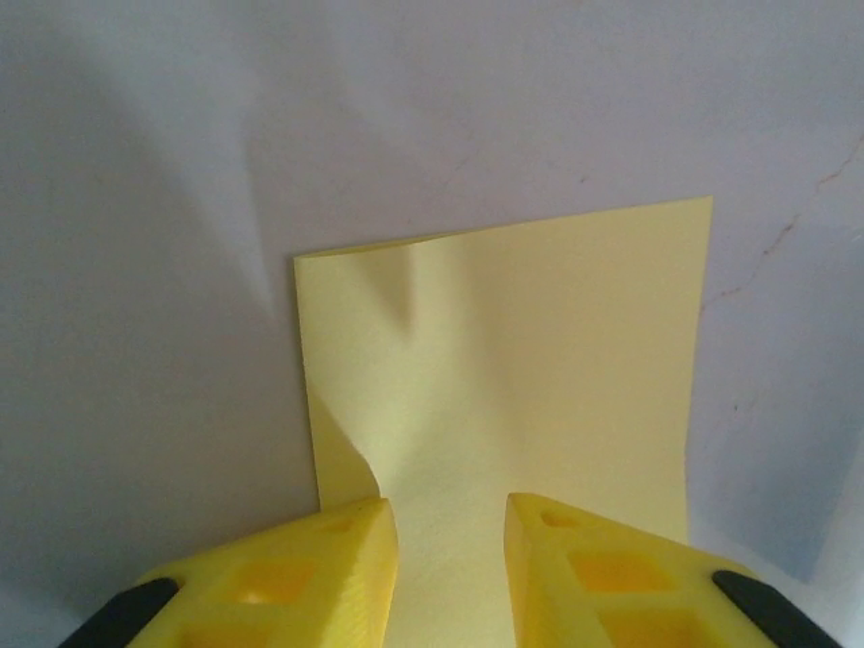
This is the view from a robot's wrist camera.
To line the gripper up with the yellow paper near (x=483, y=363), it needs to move 0.3 inches to the right.
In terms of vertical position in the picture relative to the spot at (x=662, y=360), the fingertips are further down.
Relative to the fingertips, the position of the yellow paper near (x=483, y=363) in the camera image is higher.
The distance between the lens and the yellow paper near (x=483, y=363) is 3.8 inches.
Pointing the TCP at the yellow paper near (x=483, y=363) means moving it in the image up.
